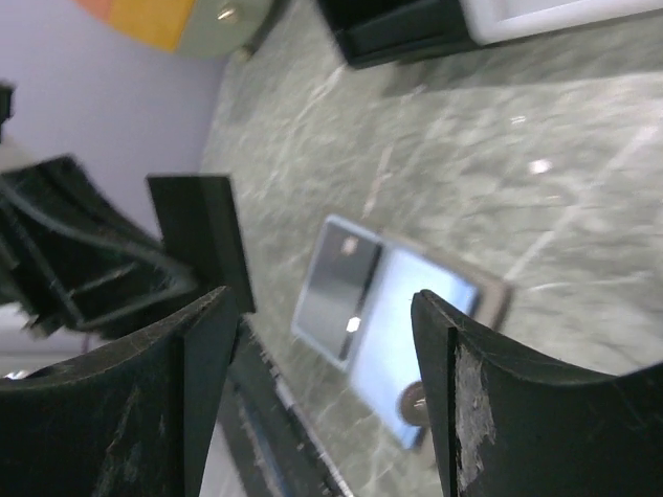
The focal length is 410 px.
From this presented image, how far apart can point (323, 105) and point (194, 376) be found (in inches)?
12.65

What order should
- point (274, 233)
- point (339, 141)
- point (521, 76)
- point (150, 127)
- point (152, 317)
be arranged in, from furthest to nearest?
point (150, 127) → point (274, 233) → point (339, 141) → point (152, 317) → point (521, 76)

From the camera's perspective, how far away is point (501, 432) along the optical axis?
6.8 cm

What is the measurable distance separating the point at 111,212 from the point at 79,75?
0.49 metres

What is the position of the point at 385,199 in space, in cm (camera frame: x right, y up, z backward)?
(3.7, 3.4, -28.2)

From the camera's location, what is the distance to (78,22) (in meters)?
0.59

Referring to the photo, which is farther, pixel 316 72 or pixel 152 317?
pixel 316 72

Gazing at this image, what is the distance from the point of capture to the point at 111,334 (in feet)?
0.88

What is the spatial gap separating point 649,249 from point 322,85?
31.1cm

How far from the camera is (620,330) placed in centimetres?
15.3

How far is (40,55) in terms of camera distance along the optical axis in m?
0.59

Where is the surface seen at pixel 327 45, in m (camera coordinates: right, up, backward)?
(-0.004, 0.195, -0.392)

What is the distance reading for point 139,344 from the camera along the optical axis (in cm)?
9.1

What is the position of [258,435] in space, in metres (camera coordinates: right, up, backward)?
(-0.067, -0.170, -0.375)

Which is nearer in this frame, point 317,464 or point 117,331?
point 117,331

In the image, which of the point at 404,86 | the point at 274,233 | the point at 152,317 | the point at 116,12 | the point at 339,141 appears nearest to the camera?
the point at 152,317

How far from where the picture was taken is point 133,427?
0.246ft

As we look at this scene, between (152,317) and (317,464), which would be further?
(317,464)

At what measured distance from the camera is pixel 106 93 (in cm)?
63.8

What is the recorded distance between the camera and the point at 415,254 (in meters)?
0.24

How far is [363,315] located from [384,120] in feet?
0.46

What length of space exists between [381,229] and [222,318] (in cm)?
16.9

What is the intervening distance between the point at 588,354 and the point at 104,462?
0.551 ft
